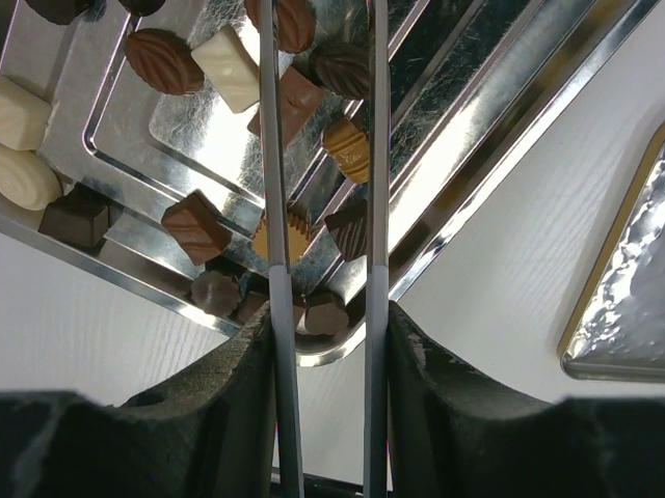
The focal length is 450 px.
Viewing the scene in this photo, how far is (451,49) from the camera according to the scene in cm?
21.3

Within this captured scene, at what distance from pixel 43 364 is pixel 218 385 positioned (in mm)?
298

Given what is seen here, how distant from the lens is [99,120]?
8.92 inches

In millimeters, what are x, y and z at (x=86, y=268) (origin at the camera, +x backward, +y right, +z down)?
(-257, -141, 11)

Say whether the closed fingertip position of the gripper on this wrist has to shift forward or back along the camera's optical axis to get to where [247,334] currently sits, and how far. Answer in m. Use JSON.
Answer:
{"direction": "back", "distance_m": 0.041}

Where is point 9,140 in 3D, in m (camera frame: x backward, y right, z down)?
(-0.215, -0.155, -0.052)

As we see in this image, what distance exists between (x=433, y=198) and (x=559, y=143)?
0.235 ft

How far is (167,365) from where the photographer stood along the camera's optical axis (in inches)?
12.26

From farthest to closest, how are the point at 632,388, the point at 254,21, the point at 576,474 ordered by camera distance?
the point at 632,388 > the point at 254,21 > the point at 576,474

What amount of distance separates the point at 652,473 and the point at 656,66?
10.10 inches

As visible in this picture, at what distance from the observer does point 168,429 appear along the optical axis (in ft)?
0.146

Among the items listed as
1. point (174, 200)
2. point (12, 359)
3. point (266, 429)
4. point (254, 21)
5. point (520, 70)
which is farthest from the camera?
point (12, 359)

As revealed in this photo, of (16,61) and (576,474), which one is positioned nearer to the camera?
(576,474)

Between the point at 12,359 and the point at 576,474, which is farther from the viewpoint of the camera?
the point at 12,359

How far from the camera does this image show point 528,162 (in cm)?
24.2

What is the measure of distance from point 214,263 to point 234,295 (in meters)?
0.024

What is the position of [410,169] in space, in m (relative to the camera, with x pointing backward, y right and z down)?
(-0.242, 0.042, -0.043)

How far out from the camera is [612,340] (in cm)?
30.1

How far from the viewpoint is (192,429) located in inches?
2.04

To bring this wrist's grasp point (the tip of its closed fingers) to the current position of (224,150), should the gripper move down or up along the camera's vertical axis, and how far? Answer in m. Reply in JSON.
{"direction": "up", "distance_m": 0.070}

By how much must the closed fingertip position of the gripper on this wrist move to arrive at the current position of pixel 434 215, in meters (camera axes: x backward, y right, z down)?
(-0.103, 0.058, -0.038)

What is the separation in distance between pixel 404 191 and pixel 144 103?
0.141 metres

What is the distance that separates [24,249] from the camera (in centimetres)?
26.6

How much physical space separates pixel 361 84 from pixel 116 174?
13.8 cm

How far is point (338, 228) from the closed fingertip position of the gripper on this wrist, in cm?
9.8

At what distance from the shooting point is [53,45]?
0.210 meters
